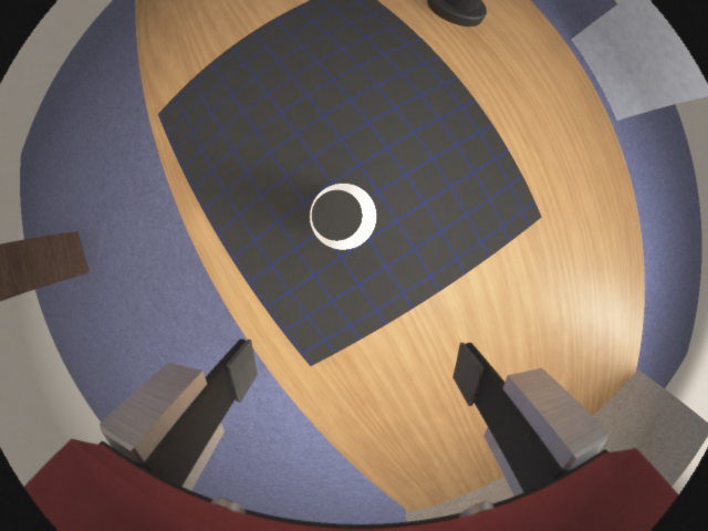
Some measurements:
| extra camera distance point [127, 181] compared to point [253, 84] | 81.6 centimetres. |
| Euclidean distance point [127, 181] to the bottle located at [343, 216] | 179.6 centimetres. |
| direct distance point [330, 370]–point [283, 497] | 244.4 centimetres. |
